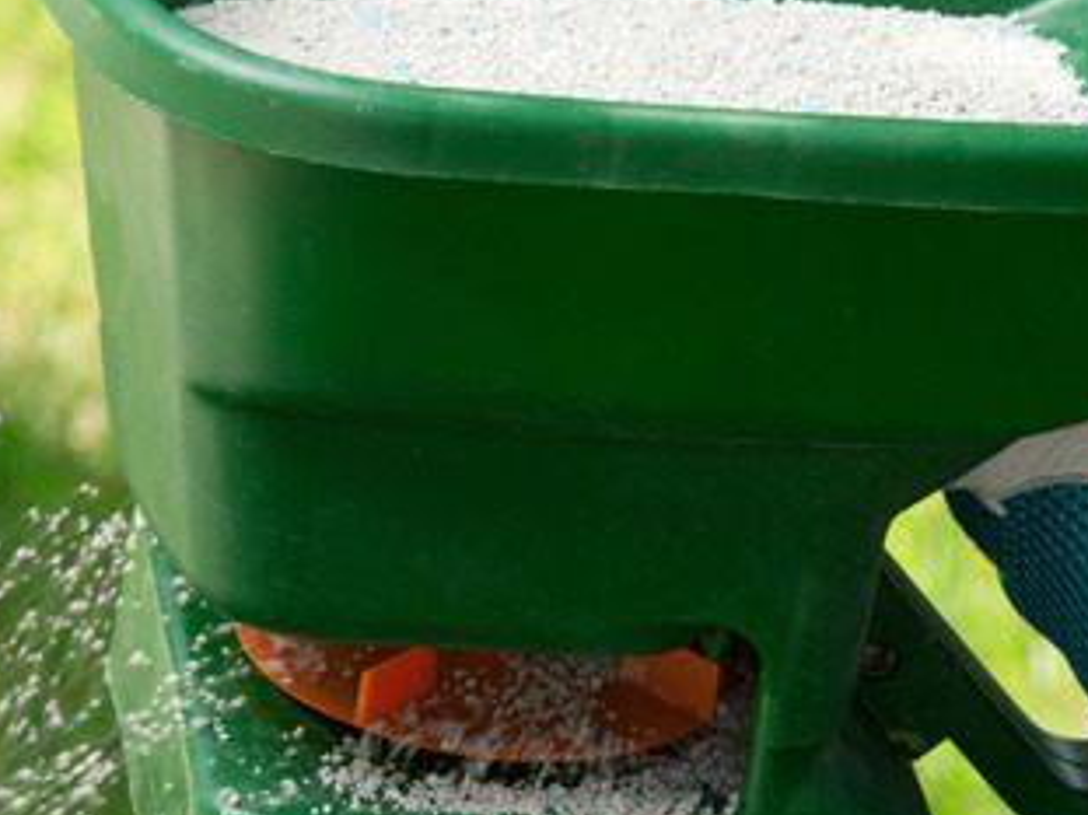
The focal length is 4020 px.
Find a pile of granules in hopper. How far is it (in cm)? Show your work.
Pixel: (673, 50)
Opposite edges: (183, 15), (1079, 78)
Size in the image = √((1079 − 183)² + (78 − 15)²) = 898 px
Physical size ≈ 17.0 cm
Distance from the camera = focal length × physical size / size in the image = 4020 × 17.0 / 898 = 76.1 cm
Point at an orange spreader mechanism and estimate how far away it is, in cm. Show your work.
Pixel: (495, 694)
Opposite edges: (257, 666), (711, 711)
Size in the image = √((711 − 257)² + (711 − 666)²) = 456 px
Physical size ≈ 8.5 cm
Distance from the camera = focal length × physical size / size in the image = 4020 × 8.5 / 456 = 74.9 cm
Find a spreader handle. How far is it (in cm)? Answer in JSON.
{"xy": [1012, 739], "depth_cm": 81.3}
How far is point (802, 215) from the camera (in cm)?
63.6
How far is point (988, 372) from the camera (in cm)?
65.9
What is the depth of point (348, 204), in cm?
62.9
